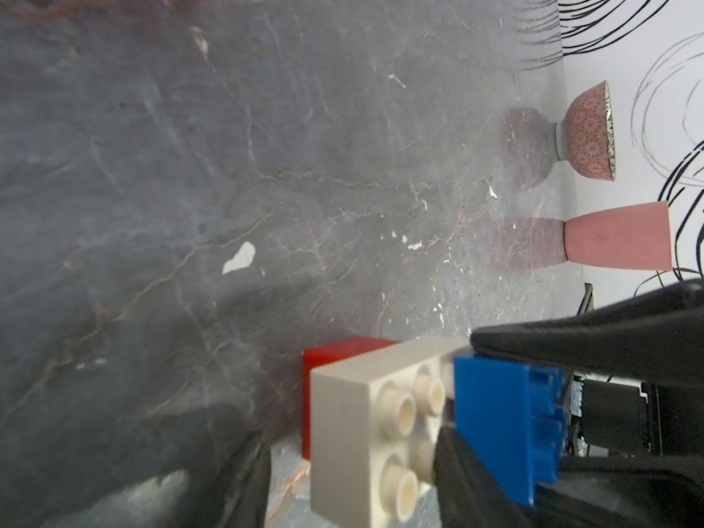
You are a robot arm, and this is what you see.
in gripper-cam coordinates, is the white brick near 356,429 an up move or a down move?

up

